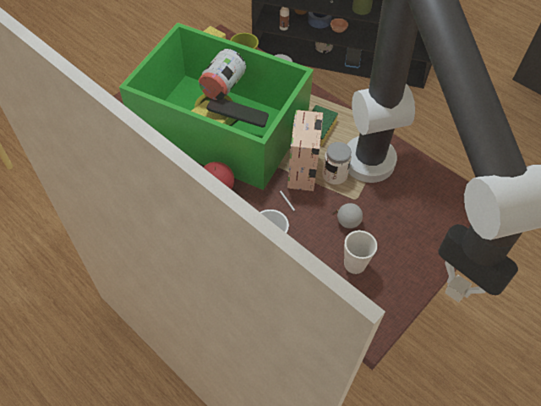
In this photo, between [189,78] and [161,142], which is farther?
[189,78]

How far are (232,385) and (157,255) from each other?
1.517 feet

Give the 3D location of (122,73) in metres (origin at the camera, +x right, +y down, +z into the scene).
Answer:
(-0.743, -0.650, 2.826)

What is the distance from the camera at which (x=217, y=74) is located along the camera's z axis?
1.32 m

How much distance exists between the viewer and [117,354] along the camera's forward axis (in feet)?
6.63

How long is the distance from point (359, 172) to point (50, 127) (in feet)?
2.30

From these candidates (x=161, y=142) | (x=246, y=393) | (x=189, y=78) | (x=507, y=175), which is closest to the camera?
(x=161, y=142)

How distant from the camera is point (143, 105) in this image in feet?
4.36

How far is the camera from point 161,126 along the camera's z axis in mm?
1361

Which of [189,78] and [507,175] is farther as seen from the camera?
[189,78]

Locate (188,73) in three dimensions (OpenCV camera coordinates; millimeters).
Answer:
(-228, -359, 1566)

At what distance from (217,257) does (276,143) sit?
514 millimetres

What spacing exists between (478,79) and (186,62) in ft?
2.82

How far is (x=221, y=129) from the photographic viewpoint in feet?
4.13

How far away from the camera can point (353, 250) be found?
1257 millimetres

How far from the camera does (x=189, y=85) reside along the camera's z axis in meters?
1.56

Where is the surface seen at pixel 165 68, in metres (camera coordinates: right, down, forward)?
(-0.271, -0.348, 1.458)

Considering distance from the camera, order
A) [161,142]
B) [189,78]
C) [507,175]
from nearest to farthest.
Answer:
[161,142]
[507,175]
[189,78]

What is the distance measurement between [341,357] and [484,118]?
1.406 ft

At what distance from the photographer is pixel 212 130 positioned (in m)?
1.28

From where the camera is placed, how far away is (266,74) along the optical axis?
1430mm

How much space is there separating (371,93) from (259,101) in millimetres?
395
